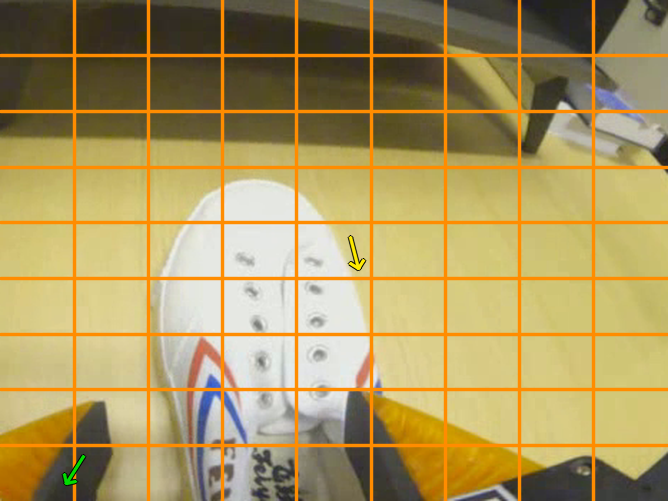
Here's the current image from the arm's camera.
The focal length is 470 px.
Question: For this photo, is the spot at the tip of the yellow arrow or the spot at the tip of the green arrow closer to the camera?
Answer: The spot at the tip of the green arrow is in front.

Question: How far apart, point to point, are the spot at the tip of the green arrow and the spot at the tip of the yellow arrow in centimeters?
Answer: About 20.5 cm apart.

